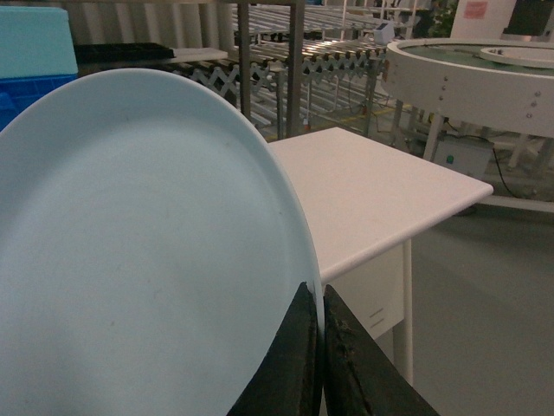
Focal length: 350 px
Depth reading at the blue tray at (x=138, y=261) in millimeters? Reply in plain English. Relative to the camera, the blue tray at (x=138, y=261) sits at a depth of 134 mm.
